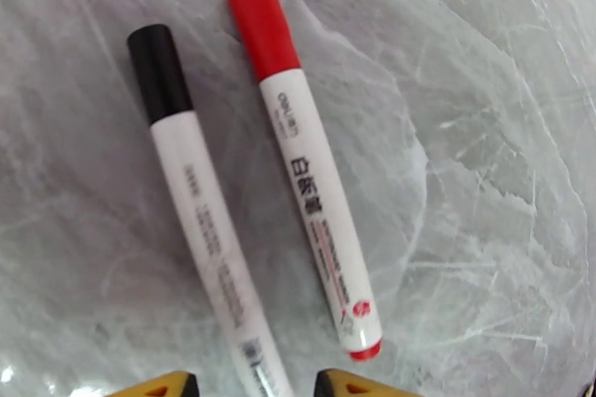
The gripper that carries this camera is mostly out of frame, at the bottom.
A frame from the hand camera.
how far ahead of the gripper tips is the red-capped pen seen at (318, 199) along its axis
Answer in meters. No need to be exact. Close to 0.05 m.
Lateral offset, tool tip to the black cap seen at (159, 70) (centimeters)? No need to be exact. My estimate is 3 cm to the left.
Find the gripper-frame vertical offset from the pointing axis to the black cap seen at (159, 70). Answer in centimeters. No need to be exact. Shift 7 cm up.
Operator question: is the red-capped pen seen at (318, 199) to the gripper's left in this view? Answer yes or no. no
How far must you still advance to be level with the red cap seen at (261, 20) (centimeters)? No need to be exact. Around 7 cm forward.
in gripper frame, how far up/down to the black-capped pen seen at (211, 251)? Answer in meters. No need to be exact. It's 0.02 m up in the gripper's frame.
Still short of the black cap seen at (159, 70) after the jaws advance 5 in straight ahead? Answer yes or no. no
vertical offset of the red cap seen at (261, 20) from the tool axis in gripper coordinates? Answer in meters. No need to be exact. The gripper should go 0.09 m up.
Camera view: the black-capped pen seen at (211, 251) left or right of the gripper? I'm going with left.
